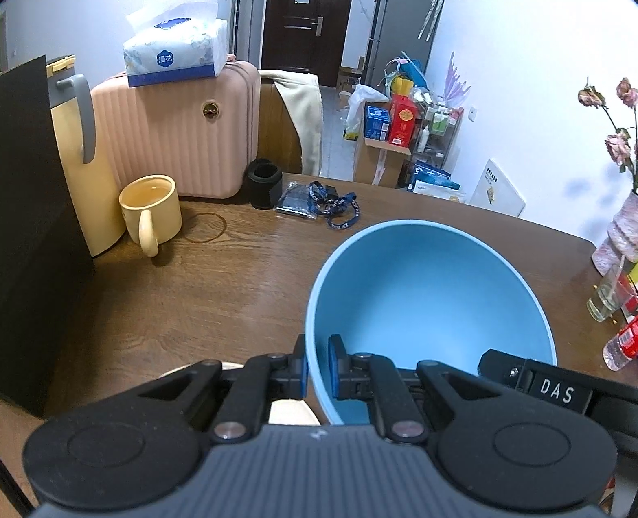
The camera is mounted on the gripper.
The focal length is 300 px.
The distance from the camera to the spot at column 128, row 344 is 31.7cm.
In the depth comparison of the spot at column 152, row 175 and the brown wooden table at column 240, row 289, the closer one is the brown wooden table at column 240, row 289.
A string stretched from the spot at column 176, row 308 to the brown wooden table at column 240, row 289 would measure 9.3cm.
Depth-wise, the spot at column 298, row 300 exceeds the spot at column 156, row 364 by 9.6cm.
